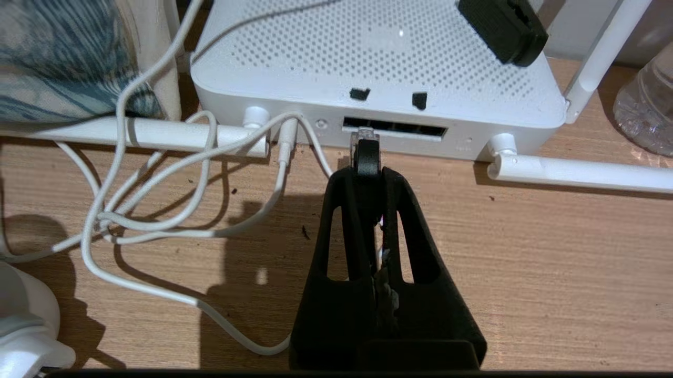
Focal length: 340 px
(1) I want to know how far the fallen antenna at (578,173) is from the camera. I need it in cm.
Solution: 17.6 centimetres.
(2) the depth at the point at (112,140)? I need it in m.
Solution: 0.162 metres.
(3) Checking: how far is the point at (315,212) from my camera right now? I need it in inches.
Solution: 7.0 inches.
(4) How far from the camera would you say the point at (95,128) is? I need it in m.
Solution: 0.161 metres.
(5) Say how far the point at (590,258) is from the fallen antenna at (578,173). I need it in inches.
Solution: 1.8 inches.
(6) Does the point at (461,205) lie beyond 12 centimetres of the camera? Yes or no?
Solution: Yes.
